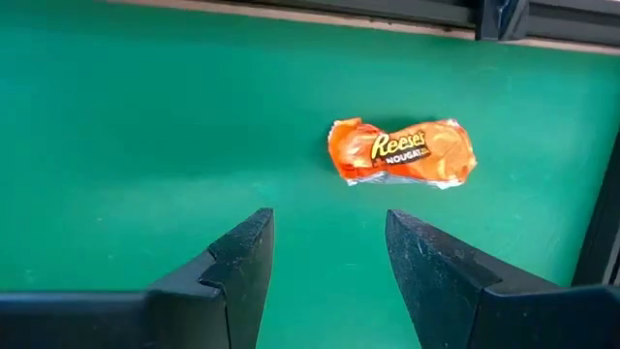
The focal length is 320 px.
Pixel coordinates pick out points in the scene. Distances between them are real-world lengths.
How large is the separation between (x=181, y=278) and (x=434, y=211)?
0.167 meters

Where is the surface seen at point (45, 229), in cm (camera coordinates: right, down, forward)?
(-12.1, 2.6, 14.4)

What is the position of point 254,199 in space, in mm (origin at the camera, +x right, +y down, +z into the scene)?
(-27, 13, 164)

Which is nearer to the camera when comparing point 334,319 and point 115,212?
point 115,212

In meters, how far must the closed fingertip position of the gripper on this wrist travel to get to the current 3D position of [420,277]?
0.035

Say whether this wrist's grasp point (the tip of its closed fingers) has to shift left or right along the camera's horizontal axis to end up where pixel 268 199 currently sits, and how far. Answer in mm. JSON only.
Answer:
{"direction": "left", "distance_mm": 31}

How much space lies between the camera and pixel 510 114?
187mm

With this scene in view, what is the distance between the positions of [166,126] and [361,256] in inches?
5.07

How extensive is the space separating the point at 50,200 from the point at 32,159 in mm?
19

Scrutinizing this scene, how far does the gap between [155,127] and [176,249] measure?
6.3cm

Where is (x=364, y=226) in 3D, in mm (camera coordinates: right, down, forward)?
(34, 31, 184)

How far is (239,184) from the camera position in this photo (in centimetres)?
16.0

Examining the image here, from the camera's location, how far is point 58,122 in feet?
0.441

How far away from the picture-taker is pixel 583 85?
0.194 m

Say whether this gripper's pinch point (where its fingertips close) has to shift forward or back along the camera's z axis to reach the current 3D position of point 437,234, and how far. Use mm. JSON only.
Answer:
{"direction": "back", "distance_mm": 26}

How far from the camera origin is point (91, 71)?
0.133 metres

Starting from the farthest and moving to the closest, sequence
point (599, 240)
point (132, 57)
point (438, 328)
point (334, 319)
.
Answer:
point (599, 240), point (334, 319), point (132, 57), point (438, 328)

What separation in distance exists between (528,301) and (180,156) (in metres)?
0.142

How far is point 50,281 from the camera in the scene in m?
0.150

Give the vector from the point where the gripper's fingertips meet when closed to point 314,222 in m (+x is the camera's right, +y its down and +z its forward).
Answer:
(-0.007, 0.009, 0.066)

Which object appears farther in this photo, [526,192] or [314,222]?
[526,192]

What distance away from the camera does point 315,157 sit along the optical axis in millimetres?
166

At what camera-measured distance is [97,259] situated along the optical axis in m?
0.153

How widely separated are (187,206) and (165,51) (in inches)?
2.86

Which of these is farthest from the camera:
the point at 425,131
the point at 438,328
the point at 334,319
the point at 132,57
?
the point at 334,319

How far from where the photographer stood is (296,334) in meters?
0.193

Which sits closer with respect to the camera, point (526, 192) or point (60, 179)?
point (60, 179)
